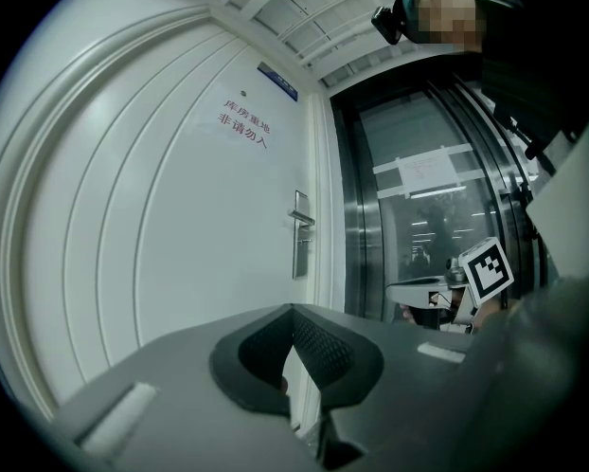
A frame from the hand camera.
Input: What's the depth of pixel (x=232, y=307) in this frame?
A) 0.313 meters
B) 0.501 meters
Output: A)
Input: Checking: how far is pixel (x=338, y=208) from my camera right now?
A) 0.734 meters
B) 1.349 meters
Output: A)
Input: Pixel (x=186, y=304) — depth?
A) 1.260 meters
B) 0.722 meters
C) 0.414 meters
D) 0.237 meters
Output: D)
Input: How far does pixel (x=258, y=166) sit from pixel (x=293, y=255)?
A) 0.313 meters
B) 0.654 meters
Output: A)
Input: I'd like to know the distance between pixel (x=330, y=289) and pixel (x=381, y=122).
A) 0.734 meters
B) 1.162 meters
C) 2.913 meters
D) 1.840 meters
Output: B)
